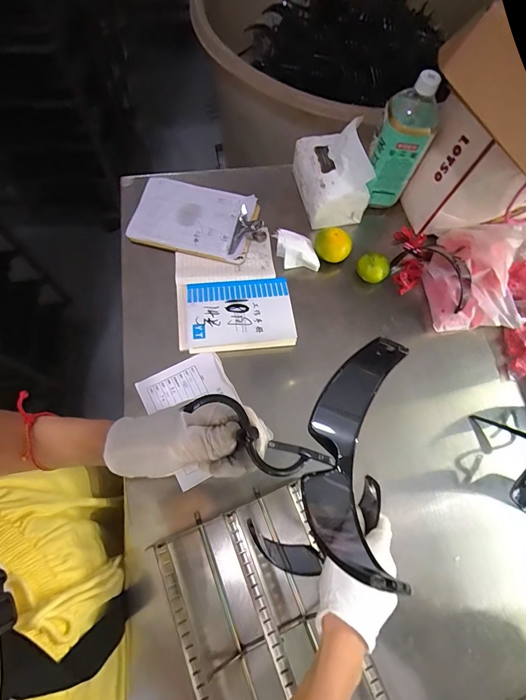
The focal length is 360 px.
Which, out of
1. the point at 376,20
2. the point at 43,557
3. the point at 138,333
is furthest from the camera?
the point at 376,20

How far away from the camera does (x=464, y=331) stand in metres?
0.619

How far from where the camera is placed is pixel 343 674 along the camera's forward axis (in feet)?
0.971

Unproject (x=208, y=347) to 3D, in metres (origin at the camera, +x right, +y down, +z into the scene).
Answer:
(-0.086, -0.003, 0.560)

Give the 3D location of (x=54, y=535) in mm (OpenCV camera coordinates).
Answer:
(-215, 191, 368)

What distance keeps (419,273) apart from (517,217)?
196 millimetres

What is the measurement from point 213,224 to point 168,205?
0.090 metres

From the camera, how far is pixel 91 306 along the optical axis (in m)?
1.236

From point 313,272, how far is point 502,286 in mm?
313

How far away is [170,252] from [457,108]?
0.491 meters

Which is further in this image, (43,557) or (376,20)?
(376,20)

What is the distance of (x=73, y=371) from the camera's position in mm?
1199

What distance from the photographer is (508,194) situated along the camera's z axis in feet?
1.820

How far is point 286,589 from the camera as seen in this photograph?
0.465m

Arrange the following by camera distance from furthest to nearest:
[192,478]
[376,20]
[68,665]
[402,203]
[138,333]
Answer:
[376,20]
[402,203]
[138,333]
[192,478]
[68,665]

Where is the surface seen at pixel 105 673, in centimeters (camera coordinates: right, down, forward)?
(-16.1, 33.2, 36.5)

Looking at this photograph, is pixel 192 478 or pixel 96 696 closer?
pixel 96 696

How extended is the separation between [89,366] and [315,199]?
3.151 ft

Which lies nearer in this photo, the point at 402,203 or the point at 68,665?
the point at 68,665

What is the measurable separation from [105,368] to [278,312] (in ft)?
2.906

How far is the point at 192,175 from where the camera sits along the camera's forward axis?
0.715 meters

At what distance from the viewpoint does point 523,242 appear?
24.87 inches

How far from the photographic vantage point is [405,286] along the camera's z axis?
0.638 meters
